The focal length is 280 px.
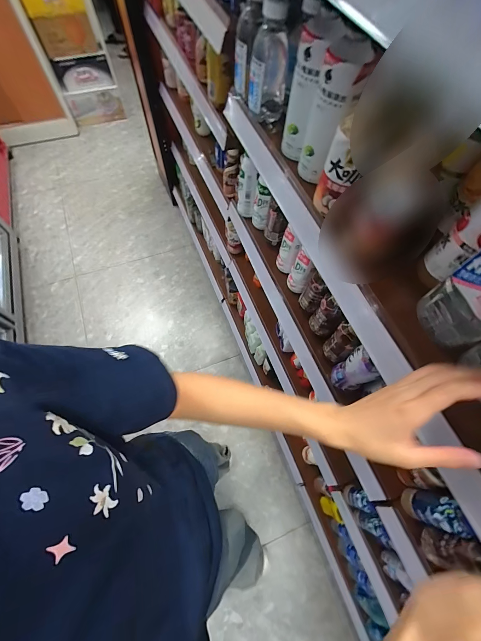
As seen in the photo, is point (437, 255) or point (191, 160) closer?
point (437, 255)

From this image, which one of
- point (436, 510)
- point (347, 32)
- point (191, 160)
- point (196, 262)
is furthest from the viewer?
point (196, 262)

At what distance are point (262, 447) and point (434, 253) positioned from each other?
3.952ft

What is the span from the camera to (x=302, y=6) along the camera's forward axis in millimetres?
485

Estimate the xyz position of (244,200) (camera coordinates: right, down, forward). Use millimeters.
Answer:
(12, -365, 852)

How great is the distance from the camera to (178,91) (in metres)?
1.39

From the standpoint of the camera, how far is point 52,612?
0.514 feet

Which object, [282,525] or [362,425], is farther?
[282,525]

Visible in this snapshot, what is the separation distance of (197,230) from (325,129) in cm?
143.0

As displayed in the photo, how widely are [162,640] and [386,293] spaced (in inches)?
20.81

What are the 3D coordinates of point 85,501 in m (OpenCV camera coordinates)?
(-0.111, 0.130, 0.199)

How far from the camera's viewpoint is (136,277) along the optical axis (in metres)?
1.89

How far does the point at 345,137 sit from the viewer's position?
368 mm

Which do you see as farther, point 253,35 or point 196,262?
point 196,262

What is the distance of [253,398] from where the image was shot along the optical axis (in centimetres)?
34.1

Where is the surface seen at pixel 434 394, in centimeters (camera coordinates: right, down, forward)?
(17.7, 6.8, 24.9)

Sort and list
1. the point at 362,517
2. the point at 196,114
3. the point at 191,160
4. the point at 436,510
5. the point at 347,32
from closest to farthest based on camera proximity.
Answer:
the point at 347,32
the point at 436,510
the point at 362,517
the point at 196,114
the point at 191,160

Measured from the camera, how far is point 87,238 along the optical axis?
6.776ft

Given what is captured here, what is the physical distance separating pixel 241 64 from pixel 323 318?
0.55 m

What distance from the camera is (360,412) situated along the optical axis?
11.25 inches

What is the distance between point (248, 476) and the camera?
129.8 cm

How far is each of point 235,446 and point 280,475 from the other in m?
0.25

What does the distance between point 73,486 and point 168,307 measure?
5.357 feet
